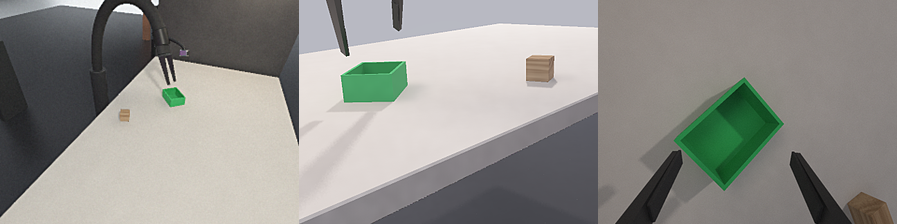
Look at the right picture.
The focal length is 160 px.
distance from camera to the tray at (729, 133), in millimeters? 198
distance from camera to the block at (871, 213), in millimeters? 233
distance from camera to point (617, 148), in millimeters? 159
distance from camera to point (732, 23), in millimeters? 208
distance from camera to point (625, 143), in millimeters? 161
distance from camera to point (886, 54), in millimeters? 314
